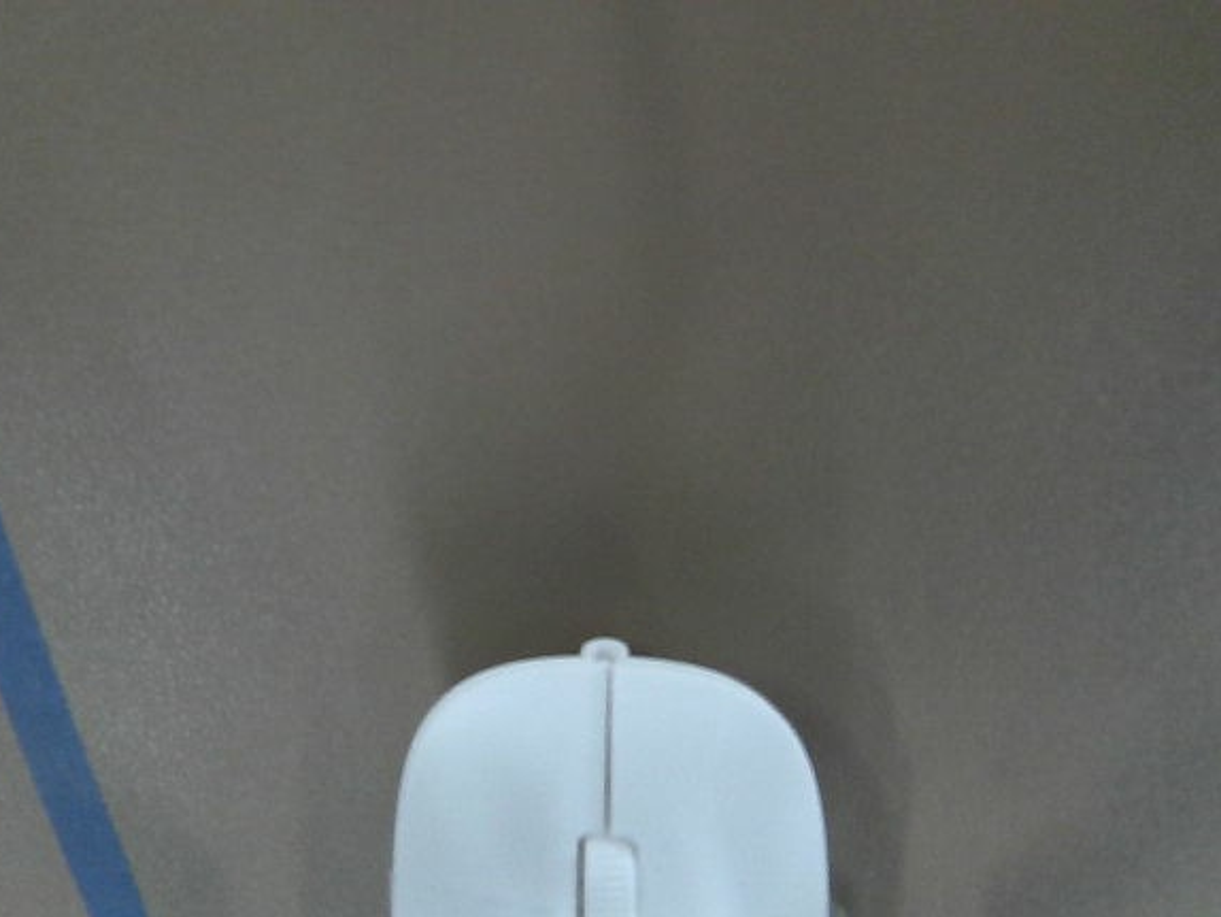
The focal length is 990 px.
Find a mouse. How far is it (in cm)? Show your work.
Position in the image: (611, 841)
Endpoints: (394, 829), (824, 829)
Apparent size = 824 − 394 = 430 px
Physical size ≈ 5.6 cm
Distance from the camera = focal length × physical size / apparent size = 990 × 5.6 / 430 = 12.9 cm
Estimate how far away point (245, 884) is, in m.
0.161
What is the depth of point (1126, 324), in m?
0.118
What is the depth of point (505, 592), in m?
0.138
